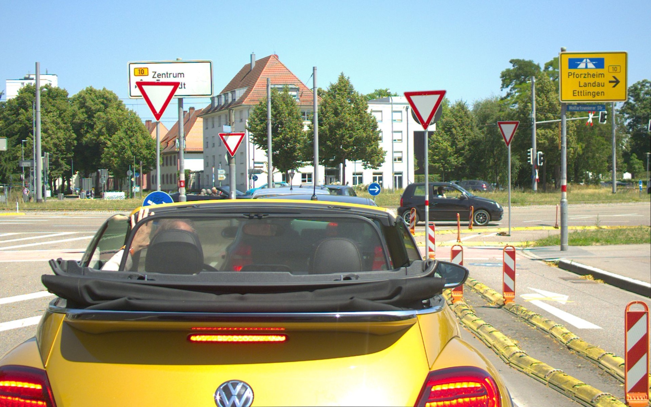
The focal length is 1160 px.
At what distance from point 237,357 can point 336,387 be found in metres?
0.33

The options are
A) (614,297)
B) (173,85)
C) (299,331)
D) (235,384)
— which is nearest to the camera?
(235,384)

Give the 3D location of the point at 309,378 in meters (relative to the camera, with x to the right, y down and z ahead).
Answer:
(-0.04, 0.52, 3.40)

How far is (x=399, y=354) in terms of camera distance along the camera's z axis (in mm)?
3540

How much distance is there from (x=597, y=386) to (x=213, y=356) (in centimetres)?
616

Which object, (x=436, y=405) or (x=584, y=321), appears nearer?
(x=436, y=405)

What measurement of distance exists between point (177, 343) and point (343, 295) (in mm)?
667

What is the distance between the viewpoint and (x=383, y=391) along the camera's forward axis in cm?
341

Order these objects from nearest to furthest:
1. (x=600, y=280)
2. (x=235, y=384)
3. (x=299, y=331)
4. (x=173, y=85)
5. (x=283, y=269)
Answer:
(x=235, y=384)
(x=299, y=331)
(x=283, y=269)
(x=600, y=280)
(x=173, y=85)

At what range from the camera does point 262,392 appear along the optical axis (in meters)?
3.38

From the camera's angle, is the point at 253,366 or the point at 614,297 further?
the point at 614,297

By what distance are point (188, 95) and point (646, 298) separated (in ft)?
41.3

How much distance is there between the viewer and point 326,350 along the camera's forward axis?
347cm

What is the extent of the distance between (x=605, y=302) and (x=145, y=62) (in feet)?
44.0

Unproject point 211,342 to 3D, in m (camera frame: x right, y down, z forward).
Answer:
(-0.32, 0.41, 3.34)

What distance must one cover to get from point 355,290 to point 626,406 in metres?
3.72

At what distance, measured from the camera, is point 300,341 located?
3391 mm

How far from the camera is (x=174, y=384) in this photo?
3.35 metres

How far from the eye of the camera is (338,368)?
343 centimetres

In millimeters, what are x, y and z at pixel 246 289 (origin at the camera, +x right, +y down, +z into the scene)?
(-261, 302, 3936)

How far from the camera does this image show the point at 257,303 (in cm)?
376

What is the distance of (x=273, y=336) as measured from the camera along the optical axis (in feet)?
10.7

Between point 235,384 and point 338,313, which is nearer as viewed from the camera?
point 235,384
